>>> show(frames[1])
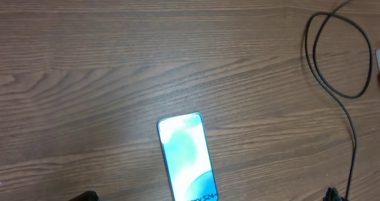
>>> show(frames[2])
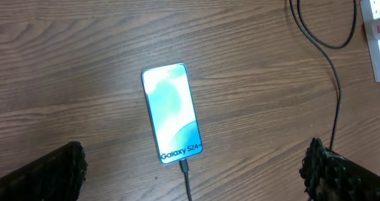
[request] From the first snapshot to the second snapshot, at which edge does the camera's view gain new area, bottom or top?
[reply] bottom
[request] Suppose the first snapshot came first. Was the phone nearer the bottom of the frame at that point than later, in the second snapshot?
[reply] yes
